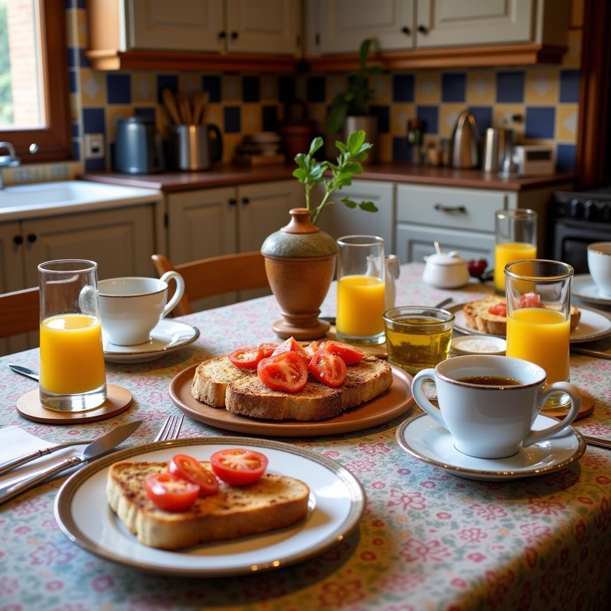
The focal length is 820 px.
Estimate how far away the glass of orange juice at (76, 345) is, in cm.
110.4
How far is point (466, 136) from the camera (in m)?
3.732
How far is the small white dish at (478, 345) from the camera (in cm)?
136.0
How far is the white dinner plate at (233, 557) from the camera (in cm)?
78.3
